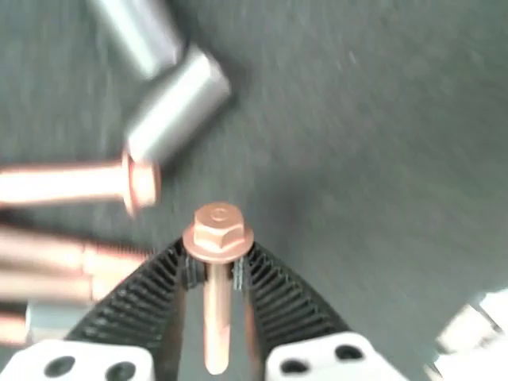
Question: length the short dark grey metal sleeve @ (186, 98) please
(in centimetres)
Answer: Roughly 4.7 cm.

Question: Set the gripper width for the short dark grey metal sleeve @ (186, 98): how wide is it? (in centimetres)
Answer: Roughly 2.0 cm.

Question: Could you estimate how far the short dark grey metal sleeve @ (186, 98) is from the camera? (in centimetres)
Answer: The camera is 12.3 cm from the short dark grey metal sleeve @ (186, 98).

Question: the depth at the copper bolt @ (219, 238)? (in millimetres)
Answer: Approximately 112 mm.

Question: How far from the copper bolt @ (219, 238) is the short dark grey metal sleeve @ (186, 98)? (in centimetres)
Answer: Roughly 4.9 cm.

